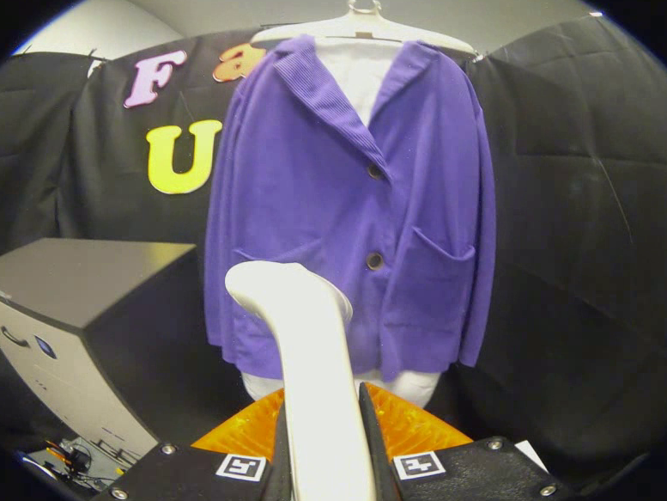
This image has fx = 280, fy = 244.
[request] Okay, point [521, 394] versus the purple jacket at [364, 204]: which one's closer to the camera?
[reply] purple jacket at [364, 204]
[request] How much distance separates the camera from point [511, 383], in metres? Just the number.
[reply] 0.581
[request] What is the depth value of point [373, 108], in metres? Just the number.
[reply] 0.307
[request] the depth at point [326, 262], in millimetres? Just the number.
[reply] 350
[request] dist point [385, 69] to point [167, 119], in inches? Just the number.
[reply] 34.2
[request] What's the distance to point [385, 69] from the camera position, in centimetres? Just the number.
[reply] 31.1
